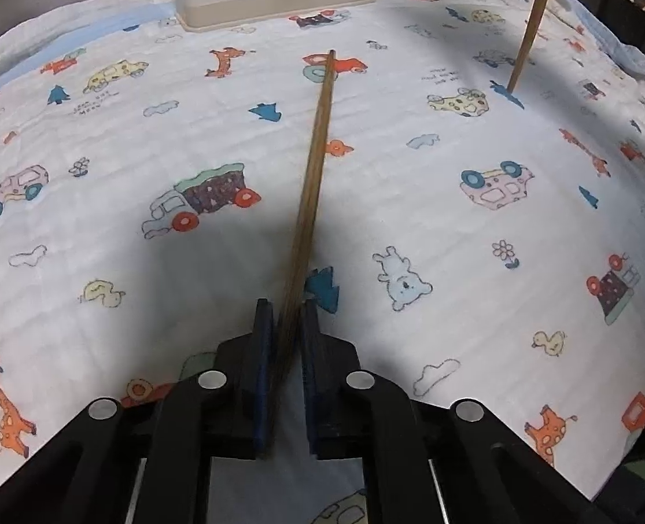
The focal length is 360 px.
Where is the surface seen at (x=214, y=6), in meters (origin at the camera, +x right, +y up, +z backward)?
(-0.080, 0.196, -0.214)

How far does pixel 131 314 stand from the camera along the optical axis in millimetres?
122

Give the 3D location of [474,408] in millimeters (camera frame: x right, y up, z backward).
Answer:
(34, -33, -69)

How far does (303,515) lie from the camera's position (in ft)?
0.32

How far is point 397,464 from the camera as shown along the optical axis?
0.06m

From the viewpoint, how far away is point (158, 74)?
0.633 ft

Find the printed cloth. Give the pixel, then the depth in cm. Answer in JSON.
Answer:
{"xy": [52, 147], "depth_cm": 15.6}

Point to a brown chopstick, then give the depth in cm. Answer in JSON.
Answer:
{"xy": [313, 188], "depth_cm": 16.0}

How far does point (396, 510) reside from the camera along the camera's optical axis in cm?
4.6

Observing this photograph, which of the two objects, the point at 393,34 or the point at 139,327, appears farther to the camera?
the point at 393,34

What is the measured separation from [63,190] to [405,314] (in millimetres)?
172

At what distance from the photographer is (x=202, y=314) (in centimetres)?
12.7

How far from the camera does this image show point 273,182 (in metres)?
0.16

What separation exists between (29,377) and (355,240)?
150mm

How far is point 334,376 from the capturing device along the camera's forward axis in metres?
0.08

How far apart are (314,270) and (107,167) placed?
0.12 metres

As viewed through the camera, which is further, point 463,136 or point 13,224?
point 463,136

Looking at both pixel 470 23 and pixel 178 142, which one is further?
pixel 470 23

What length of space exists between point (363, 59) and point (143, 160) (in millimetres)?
163
